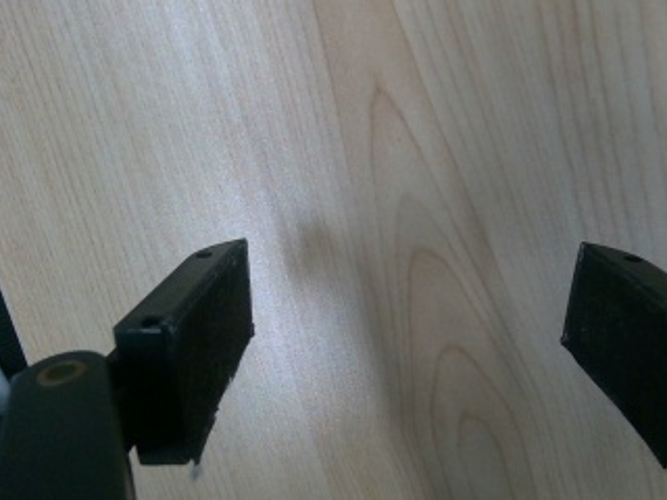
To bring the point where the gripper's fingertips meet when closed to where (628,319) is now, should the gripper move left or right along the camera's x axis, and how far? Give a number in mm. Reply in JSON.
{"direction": "right", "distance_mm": 35}

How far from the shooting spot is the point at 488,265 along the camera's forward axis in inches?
5.11

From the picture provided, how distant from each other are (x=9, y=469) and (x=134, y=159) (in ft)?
0.338

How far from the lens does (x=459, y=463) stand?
0.137 meters

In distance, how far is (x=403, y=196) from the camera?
0.130 meters

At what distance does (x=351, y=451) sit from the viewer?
0.140 m

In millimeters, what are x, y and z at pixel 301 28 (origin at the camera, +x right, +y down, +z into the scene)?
(-9, -62, 128)

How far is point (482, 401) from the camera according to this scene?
0.441 ft

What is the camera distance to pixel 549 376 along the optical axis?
0.431 ft

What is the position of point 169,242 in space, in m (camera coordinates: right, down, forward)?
(-0.048, -0.002, 0.139)

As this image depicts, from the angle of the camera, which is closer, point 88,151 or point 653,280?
point 653,280

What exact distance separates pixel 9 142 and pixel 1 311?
95mm

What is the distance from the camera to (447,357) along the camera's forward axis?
13.4 cm

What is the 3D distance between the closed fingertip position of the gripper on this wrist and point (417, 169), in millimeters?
35

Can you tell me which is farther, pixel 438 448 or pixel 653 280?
pixel 438 448

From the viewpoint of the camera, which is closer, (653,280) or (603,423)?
(653,280)

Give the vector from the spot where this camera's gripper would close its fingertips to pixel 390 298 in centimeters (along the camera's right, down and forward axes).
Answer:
(0.1, 0.8, 2.2)

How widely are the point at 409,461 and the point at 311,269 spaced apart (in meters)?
0.067

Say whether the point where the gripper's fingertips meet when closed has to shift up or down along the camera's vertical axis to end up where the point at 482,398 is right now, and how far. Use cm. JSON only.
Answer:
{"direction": "down", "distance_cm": 3.9}

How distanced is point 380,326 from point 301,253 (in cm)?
3.2

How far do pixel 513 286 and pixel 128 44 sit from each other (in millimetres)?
132

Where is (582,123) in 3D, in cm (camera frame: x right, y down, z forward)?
(7.0, -3.6, 12.3)

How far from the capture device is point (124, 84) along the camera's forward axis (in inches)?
5.30

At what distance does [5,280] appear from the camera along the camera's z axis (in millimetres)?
145

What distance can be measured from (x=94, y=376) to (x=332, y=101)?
9.4 centimetres
